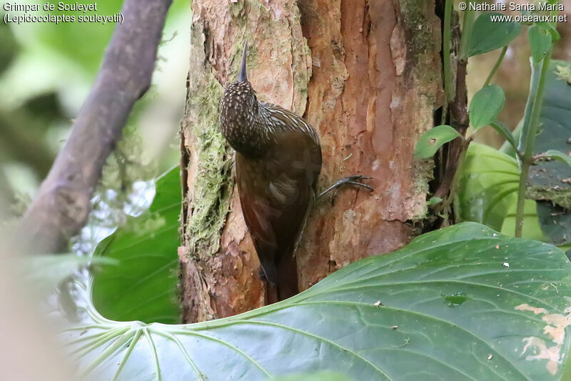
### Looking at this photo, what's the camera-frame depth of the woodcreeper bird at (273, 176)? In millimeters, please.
Close to 540 mm.

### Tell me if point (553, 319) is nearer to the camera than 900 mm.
Yes

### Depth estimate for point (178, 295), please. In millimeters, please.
About 626 mm.

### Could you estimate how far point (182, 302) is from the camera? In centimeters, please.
It's 62.0 cm away.

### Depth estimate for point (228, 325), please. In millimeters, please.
It's about 464 mm away.

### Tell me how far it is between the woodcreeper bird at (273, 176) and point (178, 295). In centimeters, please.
Approximately 15.1 cm.

